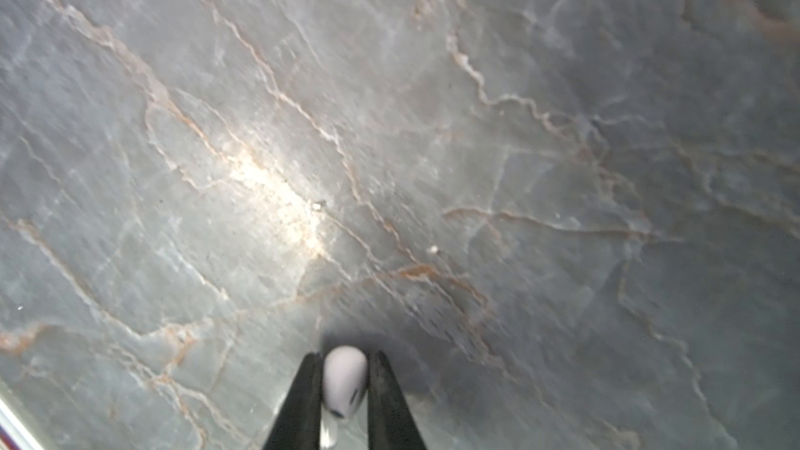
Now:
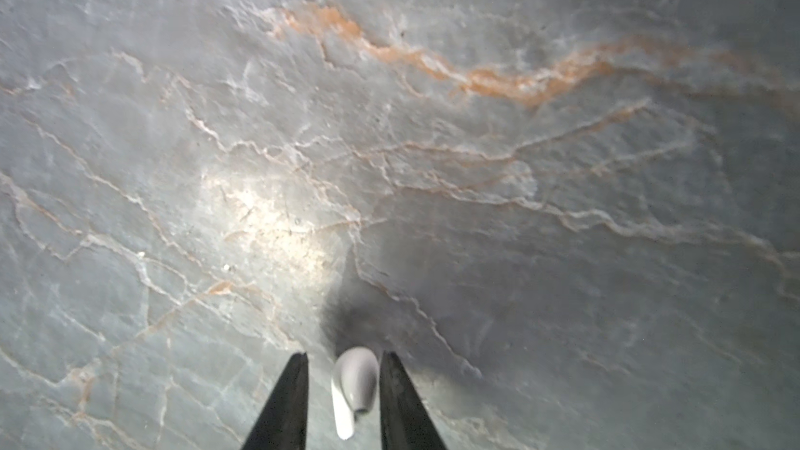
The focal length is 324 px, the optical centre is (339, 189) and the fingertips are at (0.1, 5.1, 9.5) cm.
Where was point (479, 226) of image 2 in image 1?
out of view
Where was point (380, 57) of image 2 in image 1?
[765, 32]
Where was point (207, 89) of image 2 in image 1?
[490, 16]
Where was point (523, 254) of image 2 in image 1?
out of view
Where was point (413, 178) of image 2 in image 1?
[745, 198]
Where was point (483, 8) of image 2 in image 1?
out of view
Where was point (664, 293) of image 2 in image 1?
out of view
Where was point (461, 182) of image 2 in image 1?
out of view
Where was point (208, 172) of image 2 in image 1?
[452, 125]
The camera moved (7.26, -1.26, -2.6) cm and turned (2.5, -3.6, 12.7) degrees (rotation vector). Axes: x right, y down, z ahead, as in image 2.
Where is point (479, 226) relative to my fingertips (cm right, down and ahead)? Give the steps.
In image 1: out of view, so can't triangulate
Depth ≈ 9.1 cm
Right of the camera = (x − centre x) × depth / focal length = (479 − 339) × 9.1 / 324 = 3.9 cm
Down from the camera = (y − centre y) × depth / focal length = (226 − 189) × 9.1 / 324 = 1.0 cm
From the fingertips = (right, down, depth) − fingertips = (3.9, 1.0, 9.1) − (0.1, 5.1, 9.5) = (3.8, -4.1, -0.4) cm
Would the fingertips close on that exact spot? no
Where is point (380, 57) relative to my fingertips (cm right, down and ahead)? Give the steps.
In image 1: (765, 32)
Lens distortion: small
With the camera's turn undone = (765, 32) rotated by (-2.5, 3.6, -12.7) degrees = (764, -60)
Shift in x = 764 − 380 = 384 px
Pixels from centre = 764 − 339 = 425 px
Depth = (focal length × move right − pixels from centre × move ahead) / shift = (324 × 7.26 − 425 × (-2.6)) / 384 = (2352.24 − (-1105)) / 384 = 3457.24 / 384 = 9.0 cm
Right of the camera ≈ 1.1 cm
Down from the camera ≈ -3.4 cm
From the fingertips = (right, down, depth) − fingertips = (1.1, -3.4, 9.0) − (0.1, 5.1, 9.5) = (1.0, -8.5, -0.5) cm
Would the fingertips close on that exact spot? no
